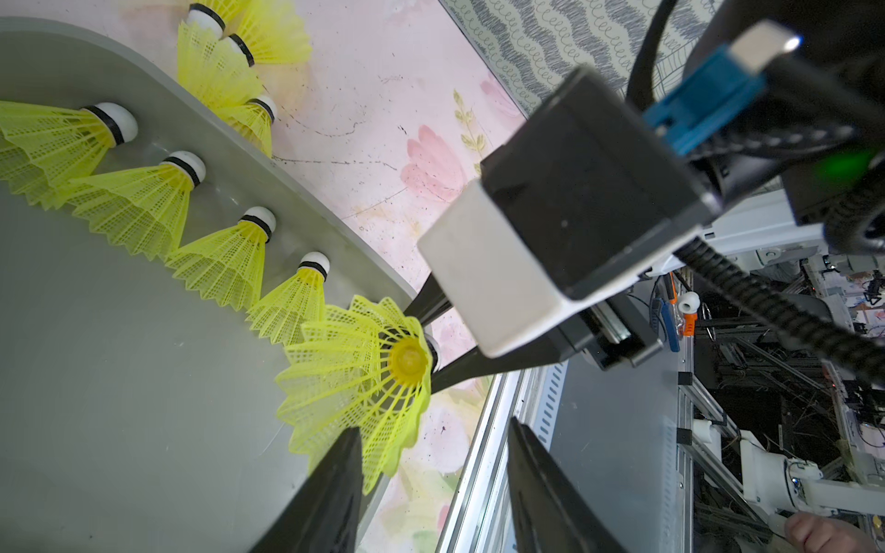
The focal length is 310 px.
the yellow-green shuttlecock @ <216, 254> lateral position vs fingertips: left: 5.9 in
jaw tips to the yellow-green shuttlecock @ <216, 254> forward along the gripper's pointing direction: 5.2 in
